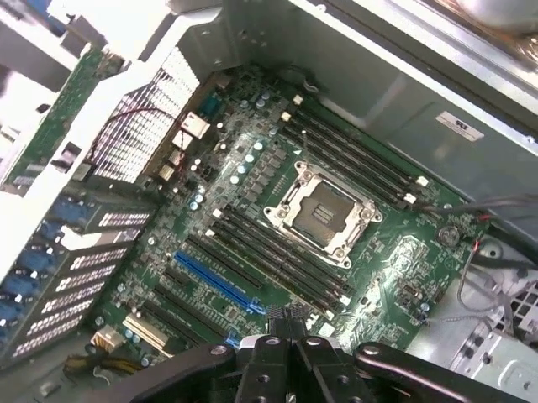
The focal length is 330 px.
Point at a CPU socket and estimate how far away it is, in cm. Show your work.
Position in the image: (324, 214)
Edges: (287, 192), (359, 237)
Size in pixels = √((359 - 287)² + (237 - 192)²) = 85 px
Real size ≈ 8.4 cm
Depth = focal length · real size / size in pixels = 330 · 8.4 / 85 = 32.6 cm
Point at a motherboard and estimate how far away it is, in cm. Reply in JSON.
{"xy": [290, 210], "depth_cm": 33.1}
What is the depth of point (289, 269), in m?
0.33
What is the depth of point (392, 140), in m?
0.31
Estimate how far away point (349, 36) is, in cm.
19.0
